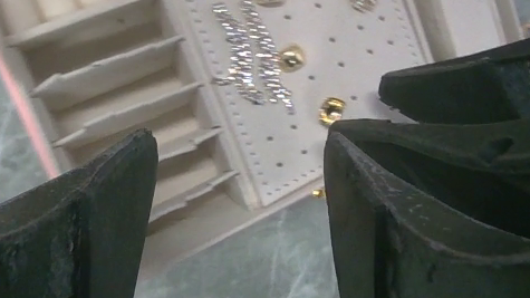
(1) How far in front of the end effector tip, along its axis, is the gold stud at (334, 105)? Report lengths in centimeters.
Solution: approx. 4.8 centimeters
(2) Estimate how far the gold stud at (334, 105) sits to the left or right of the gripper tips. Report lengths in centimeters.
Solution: right by 3.9 centimeters
